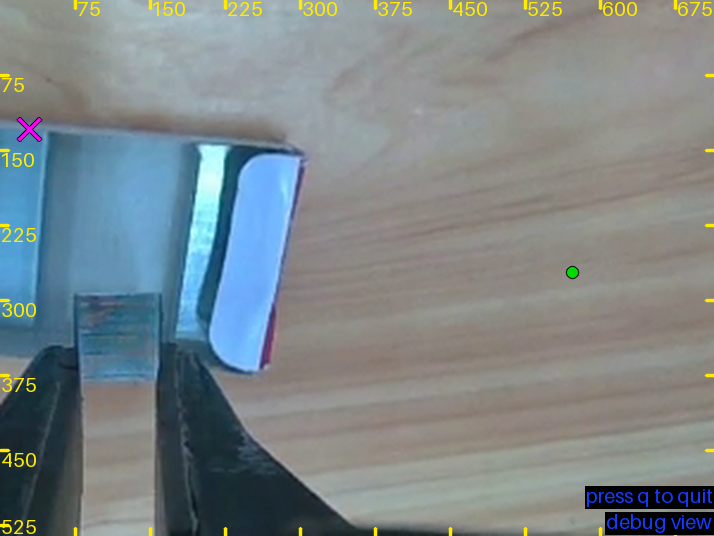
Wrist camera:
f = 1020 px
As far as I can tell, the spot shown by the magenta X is 15.5cm from the camera.
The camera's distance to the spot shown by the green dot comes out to 19.6cm.
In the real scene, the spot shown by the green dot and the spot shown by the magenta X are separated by 10.0cm, point to point.
